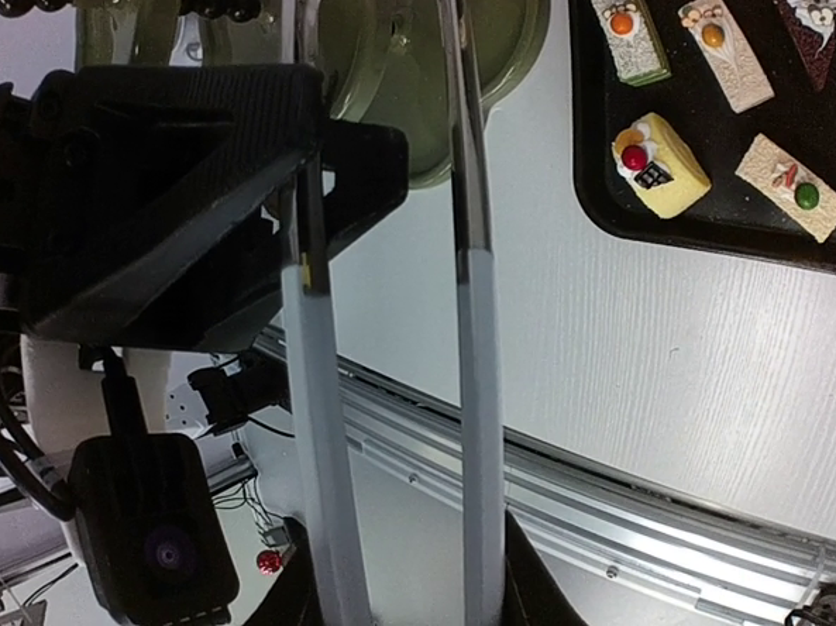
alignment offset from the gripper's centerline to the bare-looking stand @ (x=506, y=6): right by 69mm and up by 136mm
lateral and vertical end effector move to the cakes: right by 134mm and up by 44mm
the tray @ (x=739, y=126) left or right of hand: right
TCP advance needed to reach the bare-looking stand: 312mm
